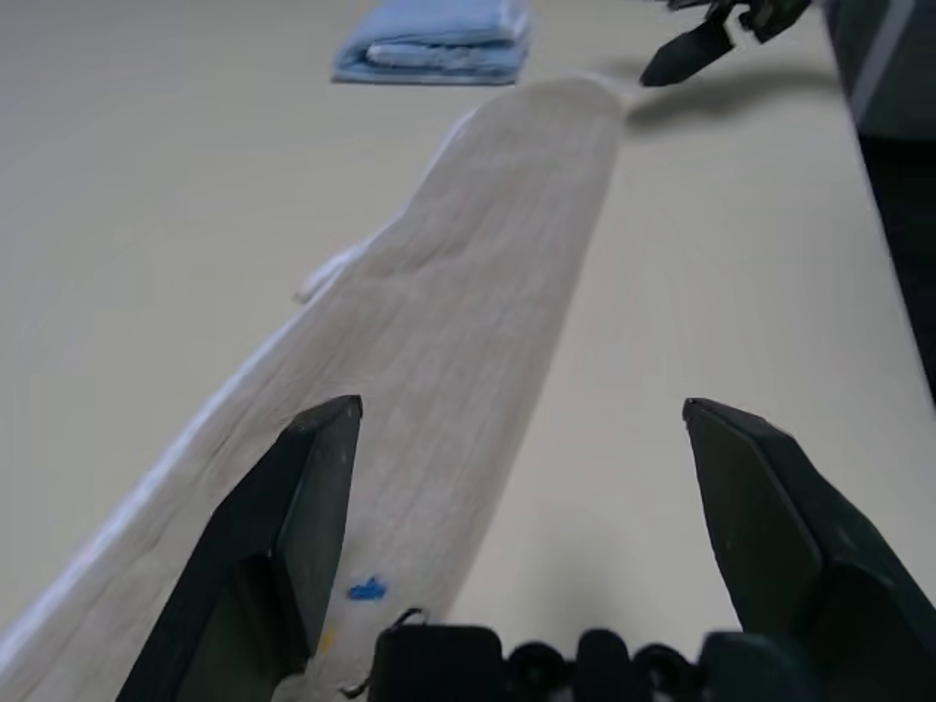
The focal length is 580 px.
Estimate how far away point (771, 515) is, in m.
0.087
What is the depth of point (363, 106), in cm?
48.7
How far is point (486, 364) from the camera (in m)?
0.266
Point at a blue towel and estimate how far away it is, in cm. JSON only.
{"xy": [470, 43], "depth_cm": 48.3}
